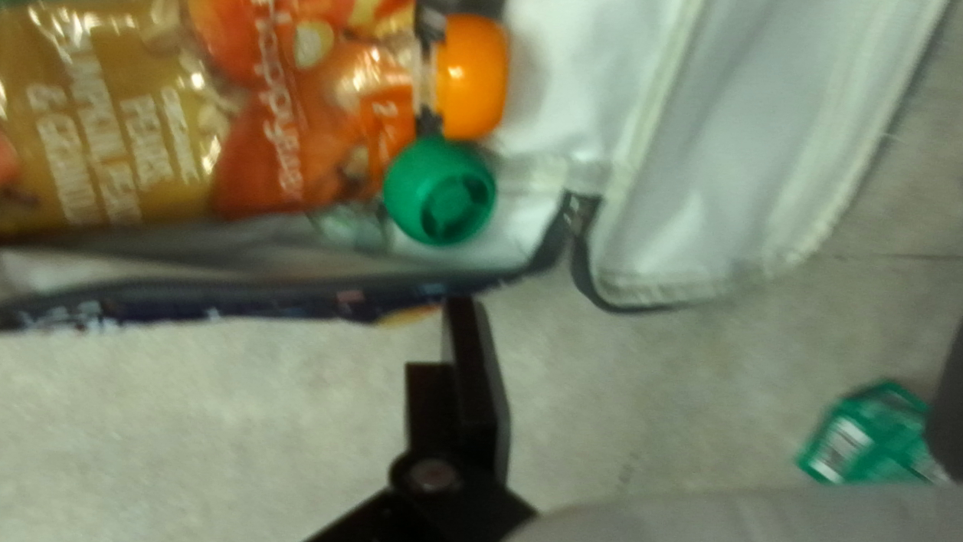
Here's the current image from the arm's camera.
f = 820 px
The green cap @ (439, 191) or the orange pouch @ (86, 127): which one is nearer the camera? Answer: The orange pouch.
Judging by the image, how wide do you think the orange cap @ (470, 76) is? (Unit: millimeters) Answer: 19mm.
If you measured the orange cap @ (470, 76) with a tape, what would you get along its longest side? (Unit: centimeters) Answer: 3.3cm.
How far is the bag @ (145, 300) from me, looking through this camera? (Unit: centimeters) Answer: 19.0cm.
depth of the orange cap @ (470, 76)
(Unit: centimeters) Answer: 21.7cm.
